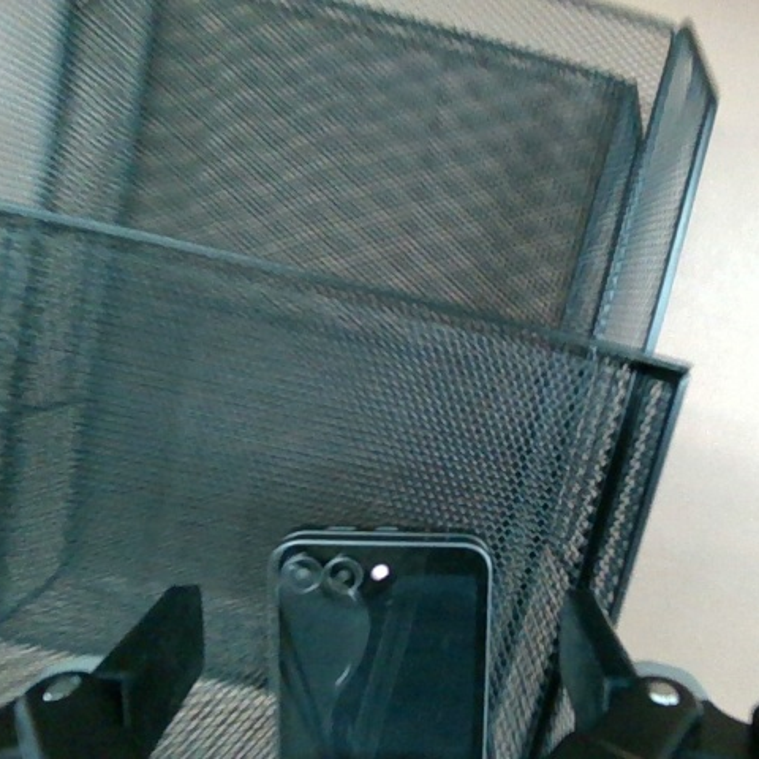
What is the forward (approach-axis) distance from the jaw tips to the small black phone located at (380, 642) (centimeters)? 3.3 cm.
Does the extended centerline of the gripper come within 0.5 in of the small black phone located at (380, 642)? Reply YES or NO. NO.
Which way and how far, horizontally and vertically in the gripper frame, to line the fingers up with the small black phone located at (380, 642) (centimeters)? Left by 0.4 cm and down by 3.0 cm.
